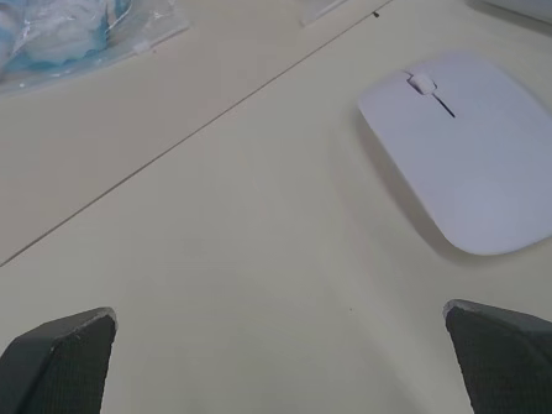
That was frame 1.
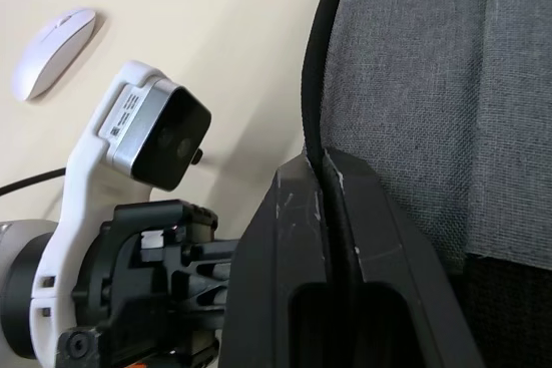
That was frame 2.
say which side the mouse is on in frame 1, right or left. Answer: right
